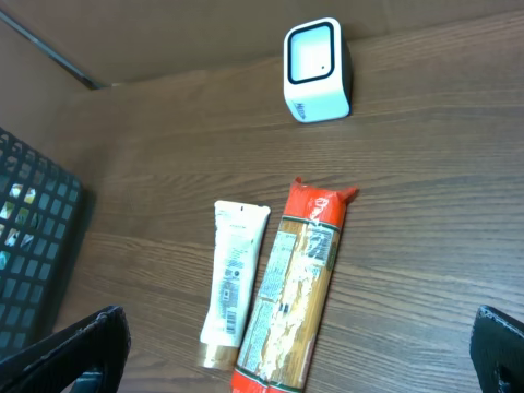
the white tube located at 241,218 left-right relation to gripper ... left
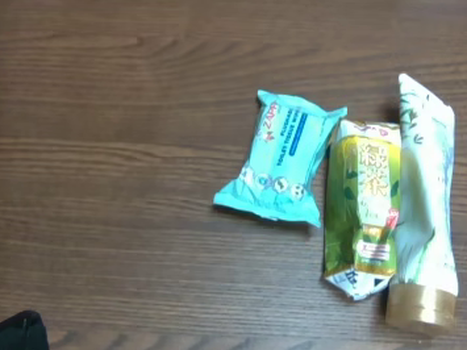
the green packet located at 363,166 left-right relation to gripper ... right
